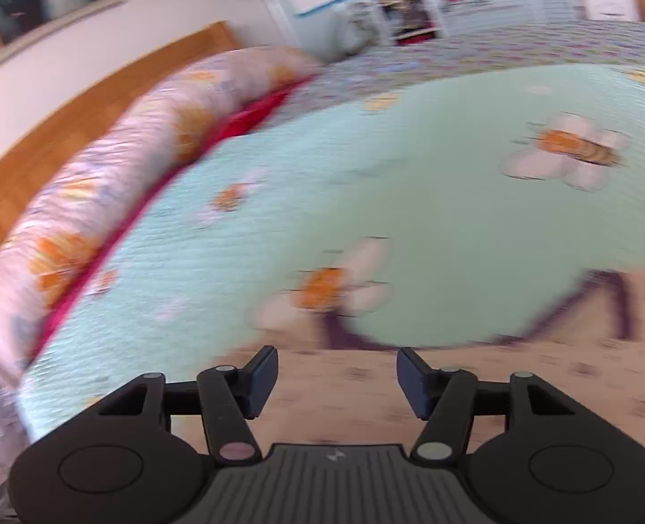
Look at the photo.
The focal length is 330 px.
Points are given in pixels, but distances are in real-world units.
how far between the point at (392, 409) and the point at (415, 287)
Answer: 10.6 cm.
What distance separates the point at (392, 409) from the camera?
Answer: 17.5 cm.
Depth to the point at (351, 60), please.
Answer: 125.2 cm.
Report the point-to-point distance between the point at (222, 480) and the point at (533, 39).
Answer: 110.6 cm.
How much more remote from the camera is the point at (533, 39) than the point at (415, 146)?
Answer: 23.3 cm.
The point at (450, 284) is less than 10 cm from camera, true? Write 1 for yes and 0 for no.
Answer: 0
Tell me whether the point at (222, 480) is closer to the camera than the point at (415, 287). Write 1 for yes and 0 for no.
Answer: 1
